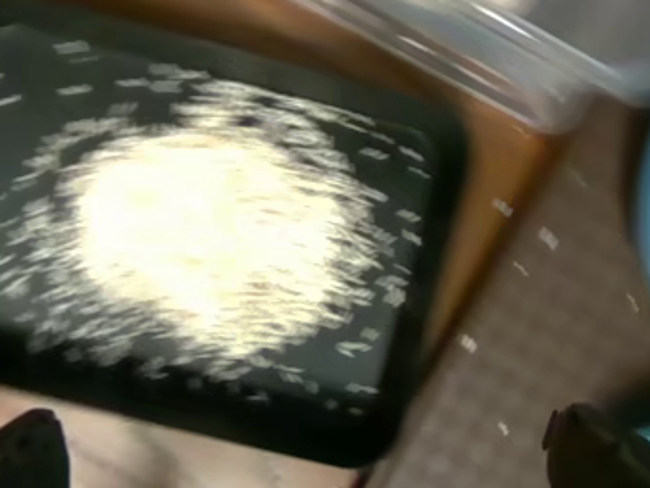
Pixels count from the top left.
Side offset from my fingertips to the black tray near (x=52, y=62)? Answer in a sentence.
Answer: The left-right offset of the black tray with respect to the end effector is 133 millimetres to the left.
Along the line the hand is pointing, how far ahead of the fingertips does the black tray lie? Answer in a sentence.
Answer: Along where the gripper points, the separation between its tips and the black tray is 264 millimetres.
